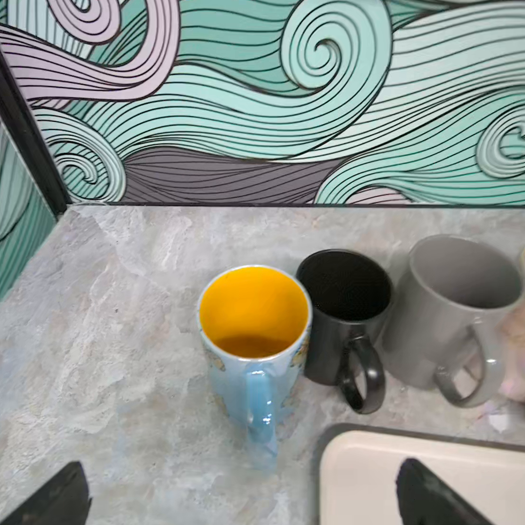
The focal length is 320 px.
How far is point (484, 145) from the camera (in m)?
0.47
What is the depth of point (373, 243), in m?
0.45
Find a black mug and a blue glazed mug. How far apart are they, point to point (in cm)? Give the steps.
Black mug: at (346, 283), depth: about 31.2 cm
Blue glazed mug: at (254, 315), depth: about 29.4 cm
Offset in the image plane: about 9.5 cm
Depth offset = 31.2 - 29.4 = 1.8 cm
Total distance = sqrt(offset in the image plane^2 + depth offset^2) = sqrt(9.5^2 + 1.8^2) = 9.7 cm
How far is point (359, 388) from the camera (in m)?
0.31
